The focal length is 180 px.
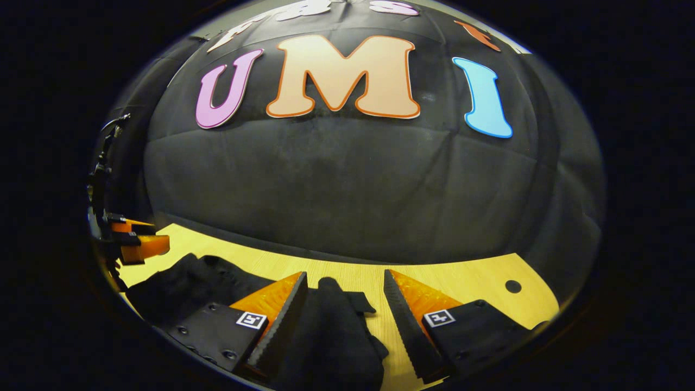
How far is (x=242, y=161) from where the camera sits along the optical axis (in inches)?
15.74

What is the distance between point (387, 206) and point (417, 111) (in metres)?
0.265

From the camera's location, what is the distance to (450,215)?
0.398 meters

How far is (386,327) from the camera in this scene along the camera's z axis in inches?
9.33

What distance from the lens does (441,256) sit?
1.511ft

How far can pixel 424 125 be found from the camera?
1.058 ft

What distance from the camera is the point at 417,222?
42.0cm

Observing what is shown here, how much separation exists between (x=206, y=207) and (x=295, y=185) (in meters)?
0.358

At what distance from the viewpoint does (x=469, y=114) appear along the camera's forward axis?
29.4 cm

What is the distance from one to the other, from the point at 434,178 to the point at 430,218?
11.3 cm

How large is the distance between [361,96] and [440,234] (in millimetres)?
433

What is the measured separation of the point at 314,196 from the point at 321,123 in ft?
0.636

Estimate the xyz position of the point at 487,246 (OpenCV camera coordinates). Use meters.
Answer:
(0.466, 0.126, 0.430)

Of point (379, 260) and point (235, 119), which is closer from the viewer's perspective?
point (235, 119)

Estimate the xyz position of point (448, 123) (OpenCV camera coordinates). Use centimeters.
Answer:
(24.1, -23.3, 31.1)

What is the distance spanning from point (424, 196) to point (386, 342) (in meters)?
0.353

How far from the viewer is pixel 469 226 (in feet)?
1.330

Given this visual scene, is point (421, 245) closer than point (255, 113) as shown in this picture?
No

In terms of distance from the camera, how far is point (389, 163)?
1.200 feet

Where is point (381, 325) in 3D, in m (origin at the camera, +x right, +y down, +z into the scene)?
(0.065, 0.218, 0.243)

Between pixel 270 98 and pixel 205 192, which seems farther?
pixel 205 192
